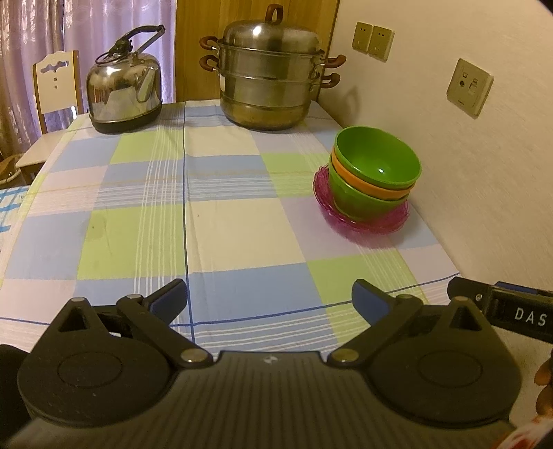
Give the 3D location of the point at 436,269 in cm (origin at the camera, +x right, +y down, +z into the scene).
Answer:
(30.2, 9.0, 39.2)

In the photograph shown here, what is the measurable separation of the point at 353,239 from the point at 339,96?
0.539m

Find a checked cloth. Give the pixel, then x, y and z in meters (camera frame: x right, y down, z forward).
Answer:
[221, 228], at (-0.076, 0.014, 0.404)

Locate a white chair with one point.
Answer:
(55, 86)

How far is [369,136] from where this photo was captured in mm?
423

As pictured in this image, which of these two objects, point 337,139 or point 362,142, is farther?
point 362,142

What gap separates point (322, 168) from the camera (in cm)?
46.8

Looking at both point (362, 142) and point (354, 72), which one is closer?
point (362, 142)

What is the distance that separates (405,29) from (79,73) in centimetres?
168.6

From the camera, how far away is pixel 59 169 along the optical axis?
454 millimetres

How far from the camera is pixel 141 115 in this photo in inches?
23.00

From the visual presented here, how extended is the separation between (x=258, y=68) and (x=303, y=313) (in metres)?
0.517

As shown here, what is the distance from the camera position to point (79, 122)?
0.610m

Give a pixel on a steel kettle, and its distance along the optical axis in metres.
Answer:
(124, 93), 0.519 metres

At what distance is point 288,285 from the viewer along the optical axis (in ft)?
1.136

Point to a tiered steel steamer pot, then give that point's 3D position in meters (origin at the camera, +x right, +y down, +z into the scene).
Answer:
(270, 76), at (0.001, -0.331, 0.535)

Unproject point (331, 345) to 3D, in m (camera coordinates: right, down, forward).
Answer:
(0.077, 0.157, 0.289)

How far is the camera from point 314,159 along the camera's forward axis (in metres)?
0.581

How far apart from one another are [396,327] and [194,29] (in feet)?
2.736

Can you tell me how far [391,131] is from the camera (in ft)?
1.806

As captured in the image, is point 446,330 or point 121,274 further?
point 121,274
